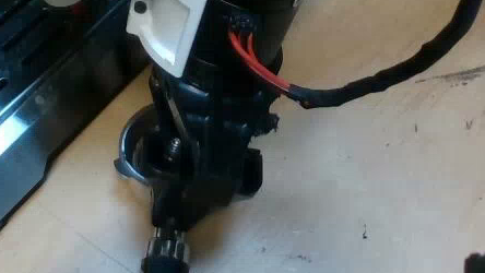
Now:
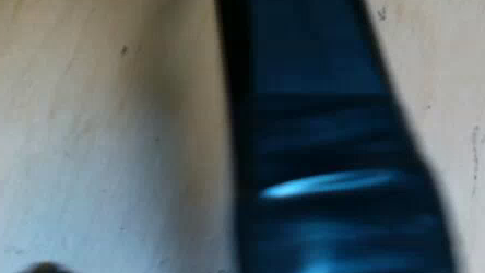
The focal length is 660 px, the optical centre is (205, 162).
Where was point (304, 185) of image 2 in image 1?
moved
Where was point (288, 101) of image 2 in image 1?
moved
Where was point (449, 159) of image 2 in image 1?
[482, 238]
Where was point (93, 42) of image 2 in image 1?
hidden
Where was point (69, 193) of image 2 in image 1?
hidden
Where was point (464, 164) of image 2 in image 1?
out of view
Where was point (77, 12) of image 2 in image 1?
hidden
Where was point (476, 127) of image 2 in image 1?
out of view
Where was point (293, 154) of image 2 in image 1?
moved
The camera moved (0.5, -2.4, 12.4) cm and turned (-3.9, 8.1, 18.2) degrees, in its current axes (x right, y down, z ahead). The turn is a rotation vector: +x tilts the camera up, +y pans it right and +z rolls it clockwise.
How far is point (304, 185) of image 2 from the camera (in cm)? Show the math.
Same point in image 1: it moved, so can't triangulate
Depth ≈ 7.6 cm
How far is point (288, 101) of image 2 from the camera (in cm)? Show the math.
Same point in image 1: it moved, so can't triangulate
Depth ≈ 8.0 cm
